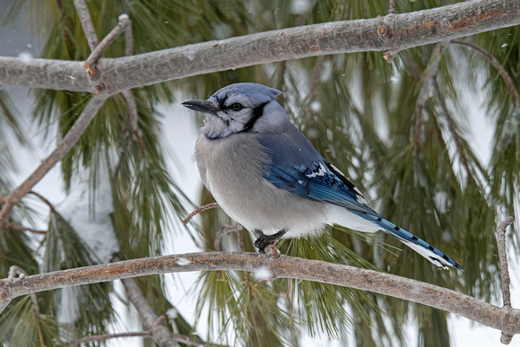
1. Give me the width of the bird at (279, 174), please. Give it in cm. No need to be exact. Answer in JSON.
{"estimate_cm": 8}
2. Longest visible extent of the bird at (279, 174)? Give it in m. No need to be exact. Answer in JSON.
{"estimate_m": 0.25}
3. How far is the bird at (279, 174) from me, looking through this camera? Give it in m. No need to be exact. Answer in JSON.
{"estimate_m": 0.64}
